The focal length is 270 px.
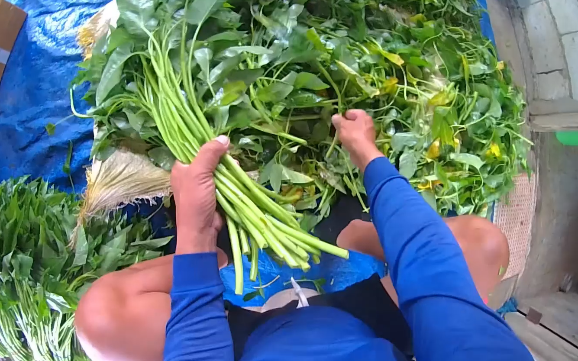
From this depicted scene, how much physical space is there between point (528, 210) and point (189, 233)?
53.52 inches

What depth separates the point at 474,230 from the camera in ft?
1.13

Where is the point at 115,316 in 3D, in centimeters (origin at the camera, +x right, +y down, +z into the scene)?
(-23.0, 16.9, 26.1)

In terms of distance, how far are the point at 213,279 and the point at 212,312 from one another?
45mm

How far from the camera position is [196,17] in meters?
0.34

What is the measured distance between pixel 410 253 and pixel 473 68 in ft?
1.88

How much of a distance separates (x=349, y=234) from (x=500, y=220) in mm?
771

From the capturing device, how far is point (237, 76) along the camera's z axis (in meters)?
0.40

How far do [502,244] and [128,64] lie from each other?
2.241ft

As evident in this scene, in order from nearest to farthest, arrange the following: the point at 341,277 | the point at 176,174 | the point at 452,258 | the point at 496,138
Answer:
the point at 452,258 < the point at 176,174 < the point at 496,138 < the point at 341,277

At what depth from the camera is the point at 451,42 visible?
23.40 inches

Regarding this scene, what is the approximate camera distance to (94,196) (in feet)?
1.52

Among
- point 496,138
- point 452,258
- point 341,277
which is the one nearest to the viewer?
point 452,258

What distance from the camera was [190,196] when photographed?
0.32 metres

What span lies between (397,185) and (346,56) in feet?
1.09

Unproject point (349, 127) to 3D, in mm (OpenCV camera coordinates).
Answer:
(117, -107, 511)

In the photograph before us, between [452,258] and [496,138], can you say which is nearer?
[452,258]

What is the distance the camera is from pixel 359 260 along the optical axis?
2.466 ft

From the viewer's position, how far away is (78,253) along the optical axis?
415 mm

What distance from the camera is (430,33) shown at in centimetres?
60.4

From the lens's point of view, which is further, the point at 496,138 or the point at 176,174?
the point at 496,138

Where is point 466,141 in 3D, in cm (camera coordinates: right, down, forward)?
(49.1, -12.6, 62.2)
